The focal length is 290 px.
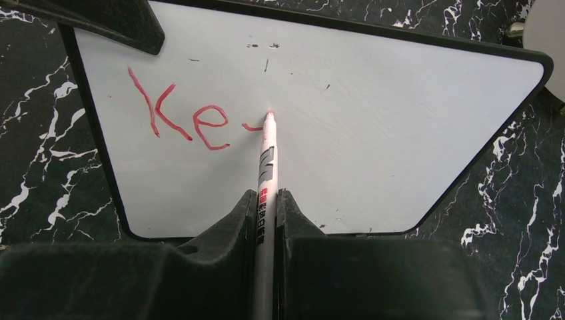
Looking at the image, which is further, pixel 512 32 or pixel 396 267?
pixel 512 32

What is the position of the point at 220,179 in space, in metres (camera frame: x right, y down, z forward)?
(-0.048, 0.012, 0.224)

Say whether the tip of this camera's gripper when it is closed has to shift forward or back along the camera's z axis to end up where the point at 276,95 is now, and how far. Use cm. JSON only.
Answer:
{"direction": "forward", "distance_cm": 3.1}

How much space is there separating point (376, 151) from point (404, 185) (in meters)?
0.06

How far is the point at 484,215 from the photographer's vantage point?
0.39 meters

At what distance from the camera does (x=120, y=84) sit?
15.9cm

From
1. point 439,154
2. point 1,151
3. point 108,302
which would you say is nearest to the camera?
point 108,302

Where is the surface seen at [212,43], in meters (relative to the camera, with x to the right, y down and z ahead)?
(-0.037, -0.063, 0.152)

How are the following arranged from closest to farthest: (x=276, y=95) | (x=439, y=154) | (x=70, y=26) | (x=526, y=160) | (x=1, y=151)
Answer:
(x=70, y=26)
(x=276, y=95)
(x=439, y=154)
(x=1, y=151)
(x=526, y=160)

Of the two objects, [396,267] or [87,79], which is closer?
[396,267]

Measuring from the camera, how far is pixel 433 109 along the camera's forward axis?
20.6cm

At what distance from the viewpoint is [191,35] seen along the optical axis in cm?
14.8

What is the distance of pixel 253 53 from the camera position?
16.0cm

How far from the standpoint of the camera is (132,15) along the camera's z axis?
0.428 feet

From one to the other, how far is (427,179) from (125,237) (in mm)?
294

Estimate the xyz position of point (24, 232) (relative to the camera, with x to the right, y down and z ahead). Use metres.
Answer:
(-0.234, 0.063, 0.258)

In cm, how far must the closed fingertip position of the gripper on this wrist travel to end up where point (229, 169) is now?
7.7

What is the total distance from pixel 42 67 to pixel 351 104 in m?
0.30

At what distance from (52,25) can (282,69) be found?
279 mm

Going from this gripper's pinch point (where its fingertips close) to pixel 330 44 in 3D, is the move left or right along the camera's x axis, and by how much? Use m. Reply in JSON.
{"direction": "right", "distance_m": 0.035}

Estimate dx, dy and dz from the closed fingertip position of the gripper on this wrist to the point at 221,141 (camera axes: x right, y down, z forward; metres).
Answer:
(-0.034, -0.032, 0.050)

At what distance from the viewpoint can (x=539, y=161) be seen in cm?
43.8

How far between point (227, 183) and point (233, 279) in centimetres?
16.3

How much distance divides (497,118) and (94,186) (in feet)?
1.17

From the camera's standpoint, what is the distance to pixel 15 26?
28.3 centimetres

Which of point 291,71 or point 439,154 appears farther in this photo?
point 439,154

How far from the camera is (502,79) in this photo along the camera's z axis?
0.633 feet
